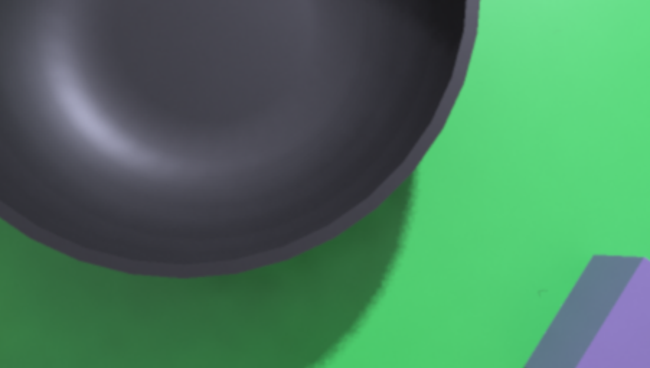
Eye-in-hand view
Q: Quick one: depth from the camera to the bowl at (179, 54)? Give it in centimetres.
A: 20.0 cm
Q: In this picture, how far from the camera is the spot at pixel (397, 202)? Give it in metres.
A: 0.199 m
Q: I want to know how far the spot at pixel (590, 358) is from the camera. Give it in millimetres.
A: 160 mm
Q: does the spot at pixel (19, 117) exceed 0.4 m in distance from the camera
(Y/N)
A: N
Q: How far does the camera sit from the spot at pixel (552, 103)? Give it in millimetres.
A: 200 mm
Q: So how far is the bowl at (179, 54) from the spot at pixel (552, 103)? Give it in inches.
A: 3.9 in
